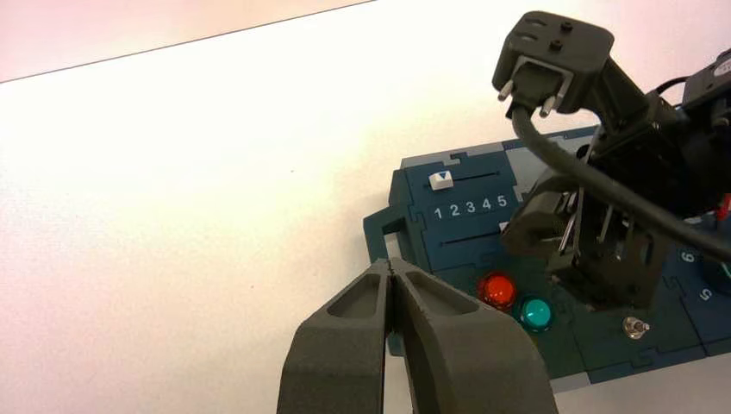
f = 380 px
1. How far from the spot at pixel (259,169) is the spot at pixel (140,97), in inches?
Close to 7.7 in.
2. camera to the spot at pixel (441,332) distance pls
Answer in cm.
That's 8.0 cm.
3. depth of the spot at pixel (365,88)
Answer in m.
Somewhere near 0.487 m.
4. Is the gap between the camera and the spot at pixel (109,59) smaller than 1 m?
Yes.
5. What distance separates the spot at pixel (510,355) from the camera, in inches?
Estimated at 2.8 in.
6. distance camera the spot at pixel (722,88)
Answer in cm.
It's 16.5 cm away.
